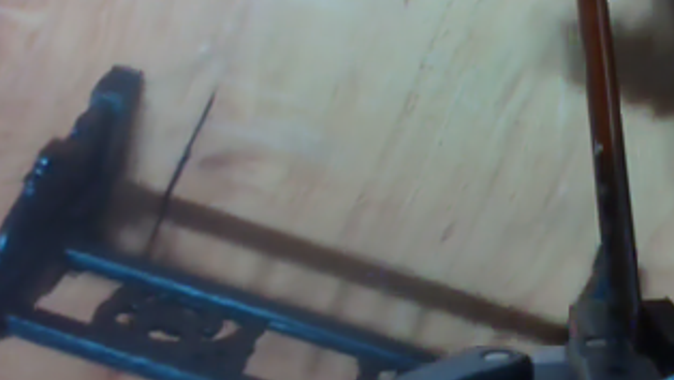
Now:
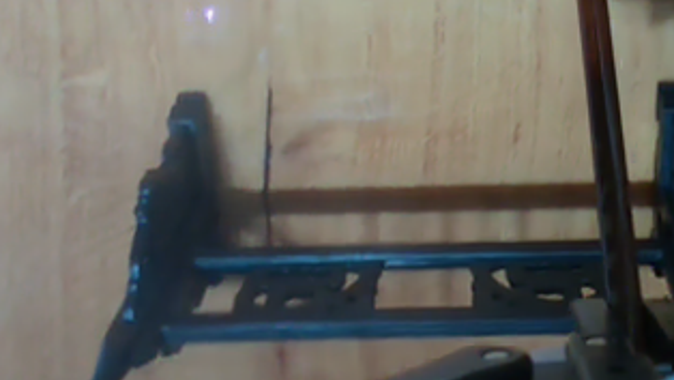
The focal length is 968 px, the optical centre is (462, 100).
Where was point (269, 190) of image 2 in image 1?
[171, 195]
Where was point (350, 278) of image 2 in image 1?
[228, 327]
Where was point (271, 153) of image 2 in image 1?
[188, 159]
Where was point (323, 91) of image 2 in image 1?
[266, 118]
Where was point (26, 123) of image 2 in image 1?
out of view
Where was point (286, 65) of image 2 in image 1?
[239, 79]
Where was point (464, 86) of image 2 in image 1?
[411, 166]
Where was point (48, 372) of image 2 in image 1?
out of view
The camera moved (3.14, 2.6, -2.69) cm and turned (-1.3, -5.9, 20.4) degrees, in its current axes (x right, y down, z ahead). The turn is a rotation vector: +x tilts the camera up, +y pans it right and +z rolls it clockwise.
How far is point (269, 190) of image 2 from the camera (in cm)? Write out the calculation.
Same point in image 1: (171, 195)
Lens distortion: small
Corrected for the turn = (171, 195) rotated by (1.3, 5.9, -20.4) degrees = (321, 247)
Parallax in y = 247 - 190 = 57 px
Pixels from centre = 247 - 100 = 147 px
Depth = (focal length × move down - pixels from centre × move ahead) / parallax = (968 × 2.6 - 147 × (-2.69)) / 57 = (2516.8 - (-395.43)) / 57 = 2912.23 / 57 = 51.1 cm
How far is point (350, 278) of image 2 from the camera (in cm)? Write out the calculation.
Same point in image 1: (228, 327)
Lens distortion: small
Corrected for the turn = (228, 327) rotated by (1.3, 5.9, -20.4) degrees = (418, 350)
Parallax in y = 350 - 278 = 72 px
Pixels from centre = 350 - 100 = 250 px
Depth = (focal length × move down - pixels from centre × move ahead) / parallax = (968 × 2.6 - 250 × (-2.69)) / 72 = (2516.8 - (-672.5)) / 72 = 3189.3 / 72 = 44.3 cm
